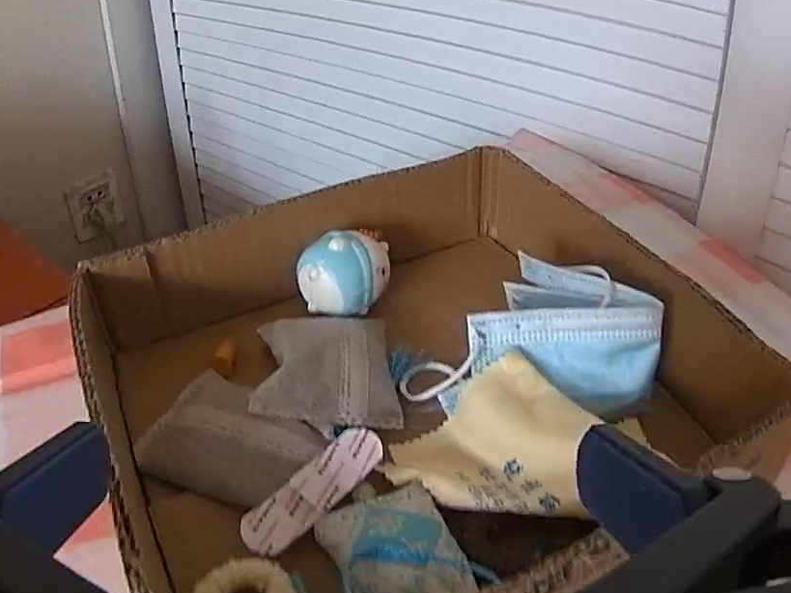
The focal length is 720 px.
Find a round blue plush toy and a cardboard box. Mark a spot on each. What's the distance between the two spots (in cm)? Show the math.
Round blue plush toy: pixel (343, 270), depth ≈ 36.9 cm
Cardboard box: pixel (155, 310), depth ≈ 37.6 cm
Gap across the image ≈ 10.2 cm
Depth gap = 37.6 - 36.9 = 0.7 cm
Distance = √(gap across the image² + depth gap²) = √(10.2² + 0.7²) = 10.2 cm
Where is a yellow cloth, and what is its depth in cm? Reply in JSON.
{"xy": [504, 454], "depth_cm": 28.3}
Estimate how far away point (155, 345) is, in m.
0.39
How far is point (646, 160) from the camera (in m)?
0.54
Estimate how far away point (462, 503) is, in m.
0.27
